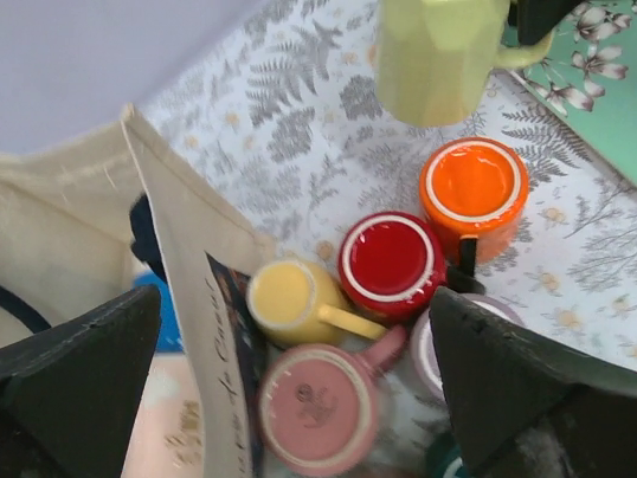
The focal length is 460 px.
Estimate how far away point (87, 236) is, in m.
0.400
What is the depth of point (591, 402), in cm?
6.7
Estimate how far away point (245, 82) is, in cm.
56.8
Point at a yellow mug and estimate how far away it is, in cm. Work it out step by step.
Location: (297, 304)
Endpoints: (279, 343), (337, 285)
Size in the image = sqrt((337 - 279)**2 + (343 - 285)**2) = 82 px
True size ~ 6.6 cm
Depth = focal length * true size / size in the image = 460 * 6.6 / 82 = 37.0 cm
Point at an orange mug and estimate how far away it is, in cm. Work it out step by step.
Location: (474, 178)
Endpoints: (420, 200), (526, 200)
Size in the image = 526 - 420 = 106 px
True size ~ 7.7 cm
Depth = focal length * true size / size in the image = 460 * 7.7 / 106 = 33.4 cm
